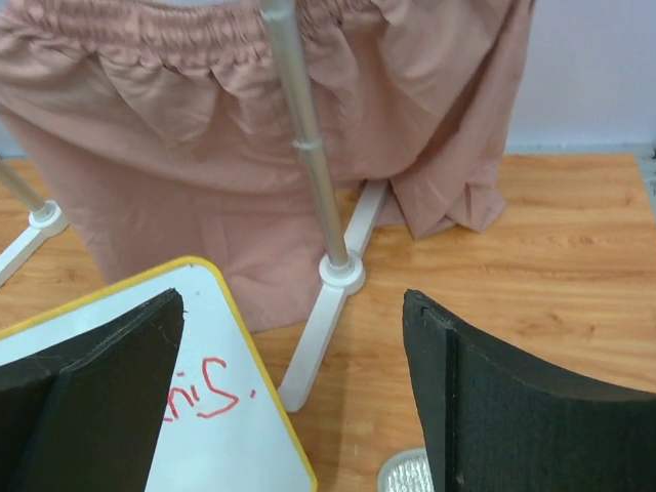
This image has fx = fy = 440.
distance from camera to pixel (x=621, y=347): 19.6 inches
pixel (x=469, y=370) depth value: 3.6 inches
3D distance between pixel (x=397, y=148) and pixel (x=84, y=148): 11.5 inches
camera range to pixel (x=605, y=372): 19.2 inches
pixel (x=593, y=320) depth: 20.4 inches
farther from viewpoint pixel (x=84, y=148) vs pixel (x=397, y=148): pixel (x=397, y=148)
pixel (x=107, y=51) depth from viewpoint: 11.4 inches
